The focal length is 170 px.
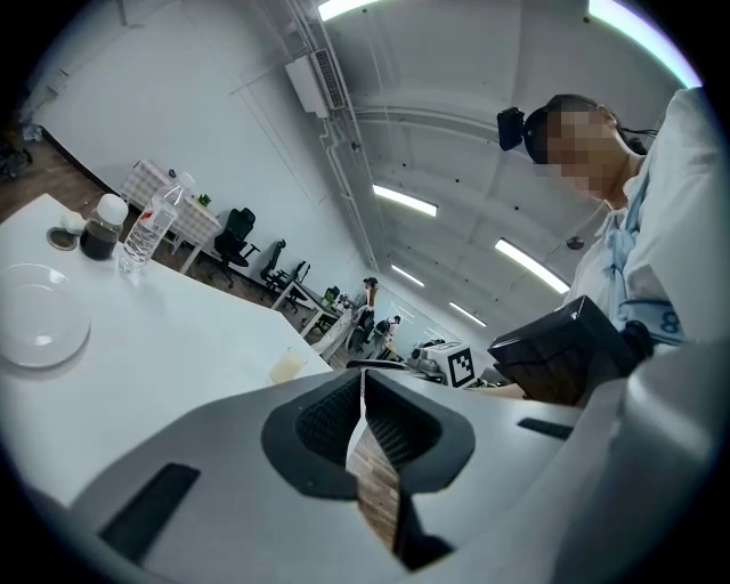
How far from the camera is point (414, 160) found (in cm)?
256.5

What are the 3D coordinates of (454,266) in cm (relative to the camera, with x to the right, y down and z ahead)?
(252.5, -64.8, 450.6)

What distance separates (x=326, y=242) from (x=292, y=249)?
990 mm

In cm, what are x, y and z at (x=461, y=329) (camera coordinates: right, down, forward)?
(305.0, 125.3, 495.9)

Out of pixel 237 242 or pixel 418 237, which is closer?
pixel 237 242

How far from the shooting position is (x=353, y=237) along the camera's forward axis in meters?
4.95

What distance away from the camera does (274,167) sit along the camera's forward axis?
2.32m

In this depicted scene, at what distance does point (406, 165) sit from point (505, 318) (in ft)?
17.07

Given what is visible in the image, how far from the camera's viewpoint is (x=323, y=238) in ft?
13.44

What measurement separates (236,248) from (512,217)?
4334 mm

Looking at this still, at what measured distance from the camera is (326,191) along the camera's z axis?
341.2cm

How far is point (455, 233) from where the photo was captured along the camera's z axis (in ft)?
11.29

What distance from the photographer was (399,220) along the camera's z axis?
14.782ft

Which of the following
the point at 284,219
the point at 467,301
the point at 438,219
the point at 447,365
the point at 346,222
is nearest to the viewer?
the point at 447,365

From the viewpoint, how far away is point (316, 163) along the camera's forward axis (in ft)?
9.39

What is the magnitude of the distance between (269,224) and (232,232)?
0.87 metres

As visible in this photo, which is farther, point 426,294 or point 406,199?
point 426,294
